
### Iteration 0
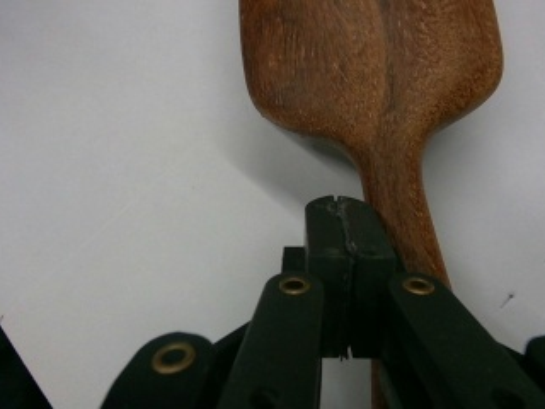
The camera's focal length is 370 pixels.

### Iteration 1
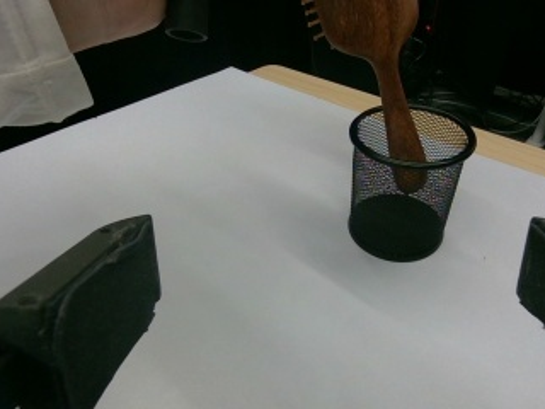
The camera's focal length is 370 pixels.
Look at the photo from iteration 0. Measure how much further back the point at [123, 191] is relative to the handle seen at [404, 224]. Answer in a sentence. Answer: Relative to the handle seen at [404, 224], the point at [123, 191] is further back by 2.6 inches.

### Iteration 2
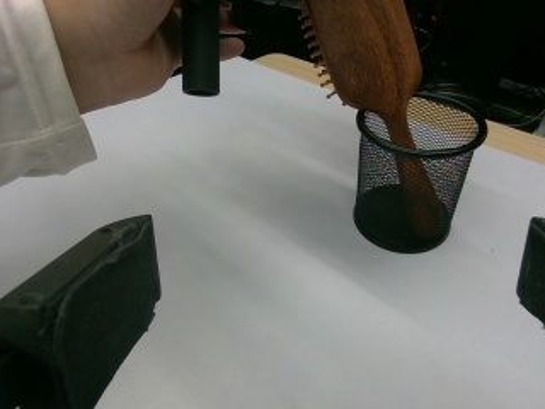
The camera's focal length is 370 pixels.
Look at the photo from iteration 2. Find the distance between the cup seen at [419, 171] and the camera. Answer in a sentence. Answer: From where the picture was taken, the cup seen at [419, 171] is about 9.3 inches away.
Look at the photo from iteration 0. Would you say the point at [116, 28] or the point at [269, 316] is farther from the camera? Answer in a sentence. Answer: Of the point at [116, 28] and the point at [269, 316], the camera is farther from the point at [116, 28].
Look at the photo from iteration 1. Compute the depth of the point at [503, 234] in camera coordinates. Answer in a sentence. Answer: From where the picture was taken, the point at [503, 234] is about 12.0 inches away.
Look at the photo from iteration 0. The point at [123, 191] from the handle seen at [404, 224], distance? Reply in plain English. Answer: Straight-line distance, the point at [123, 191] to the handle seen at [404, 224]: 4.3 inches.
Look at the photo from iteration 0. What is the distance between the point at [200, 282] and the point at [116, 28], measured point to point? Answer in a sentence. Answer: The real-world distance between the point at [200, 282] and the point at [116, 28] is approximately 5.4 inches.
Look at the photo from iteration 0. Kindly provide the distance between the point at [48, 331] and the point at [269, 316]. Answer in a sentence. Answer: From the point at [48, 331] to the point at [269, 316] it is 4.1 inches.
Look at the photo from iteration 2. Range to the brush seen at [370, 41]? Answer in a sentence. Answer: Seen from the camera, the brush seen at [370, 41] lies at a depth of 9.5 inches.
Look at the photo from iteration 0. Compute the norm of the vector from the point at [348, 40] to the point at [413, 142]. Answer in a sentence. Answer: The distance of the point at [348, 40] from the point at [413, 142] is about 1.4 inches.
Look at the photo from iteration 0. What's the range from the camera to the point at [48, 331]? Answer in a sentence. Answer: The depth of the point at [48, 331] is 5.2 inches.
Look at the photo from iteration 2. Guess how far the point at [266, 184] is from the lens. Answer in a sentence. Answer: The distance from the camera to the point at [266, 184] is 14.5 inches.
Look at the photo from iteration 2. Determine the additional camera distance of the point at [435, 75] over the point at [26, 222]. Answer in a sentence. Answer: Relative to the camera, the point at [435, 75] is deeper than the point at [26, 222] by 61.3 inches.
